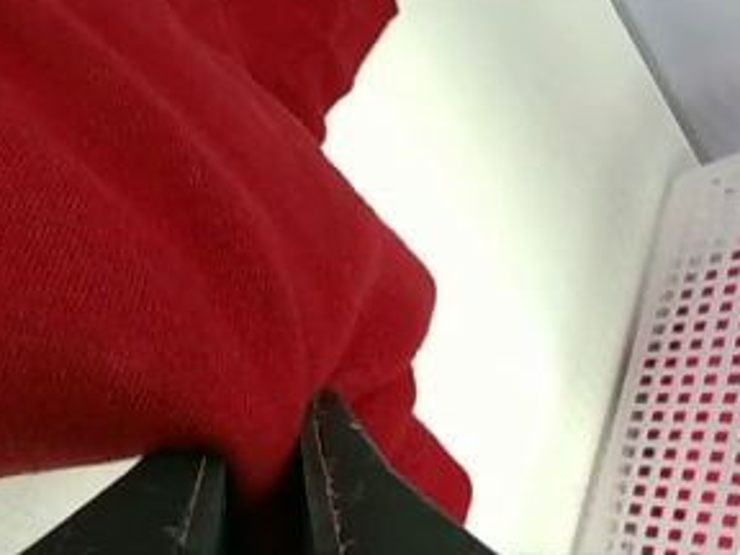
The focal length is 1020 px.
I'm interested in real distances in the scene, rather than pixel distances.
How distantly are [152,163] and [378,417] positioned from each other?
71 millimetres

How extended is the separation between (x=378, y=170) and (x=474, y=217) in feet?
0.239

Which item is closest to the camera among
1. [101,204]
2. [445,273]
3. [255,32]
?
[101,204]

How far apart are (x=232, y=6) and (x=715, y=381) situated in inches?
13.36

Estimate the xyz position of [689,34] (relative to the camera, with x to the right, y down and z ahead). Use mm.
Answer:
(194, -149, 640)

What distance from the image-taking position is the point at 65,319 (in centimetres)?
11.6

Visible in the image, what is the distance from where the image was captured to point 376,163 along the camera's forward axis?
1.436 feet

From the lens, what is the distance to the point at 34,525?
0.314 m

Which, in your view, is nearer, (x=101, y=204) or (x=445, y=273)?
(x=101, y=204)

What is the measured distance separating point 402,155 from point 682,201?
249 millimetres

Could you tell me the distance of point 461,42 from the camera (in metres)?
0.482

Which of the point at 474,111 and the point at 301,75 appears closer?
the point at 301,75

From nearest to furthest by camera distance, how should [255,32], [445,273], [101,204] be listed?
1. [101,204]
2. [255,32]
3. [445,273]

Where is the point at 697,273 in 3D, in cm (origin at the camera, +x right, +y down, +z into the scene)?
(18.3, -0.2, 59.1)

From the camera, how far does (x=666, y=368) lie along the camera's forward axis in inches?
22.66

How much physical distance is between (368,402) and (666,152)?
0.510 meters

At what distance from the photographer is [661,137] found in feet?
2.105

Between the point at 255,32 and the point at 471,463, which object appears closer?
the point at 255,32

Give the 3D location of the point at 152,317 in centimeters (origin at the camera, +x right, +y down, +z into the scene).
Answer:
(-2.5, 0.5, 11.7)

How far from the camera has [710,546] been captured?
501 millimetres

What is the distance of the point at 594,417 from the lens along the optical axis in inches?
22.94

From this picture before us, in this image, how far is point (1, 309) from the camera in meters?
0.116

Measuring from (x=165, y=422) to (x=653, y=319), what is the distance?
52.4 centimetres
